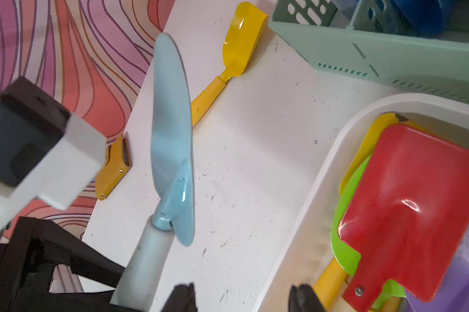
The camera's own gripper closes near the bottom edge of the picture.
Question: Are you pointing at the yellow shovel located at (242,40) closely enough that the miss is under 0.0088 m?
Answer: Nope

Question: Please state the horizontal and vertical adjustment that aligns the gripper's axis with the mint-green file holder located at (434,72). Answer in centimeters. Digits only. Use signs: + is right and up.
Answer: (13.0, 3.2)

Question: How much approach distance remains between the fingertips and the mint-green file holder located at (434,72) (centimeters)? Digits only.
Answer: 14.1

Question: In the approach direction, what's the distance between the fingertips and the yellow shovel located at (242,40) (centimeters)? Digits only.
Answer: 34.4

